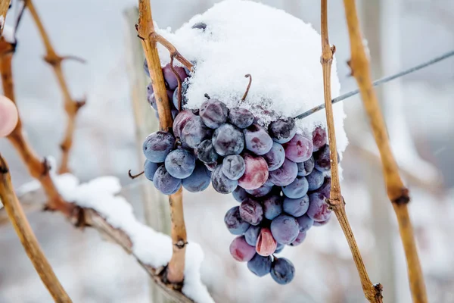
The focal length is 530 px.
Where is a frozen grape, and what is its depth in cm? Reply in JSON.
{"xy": [253, 172], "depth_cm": 21.9}
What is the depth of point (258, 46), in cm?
24.4
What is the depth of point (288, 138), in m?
0.227
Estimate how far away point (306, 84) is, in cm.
24.5
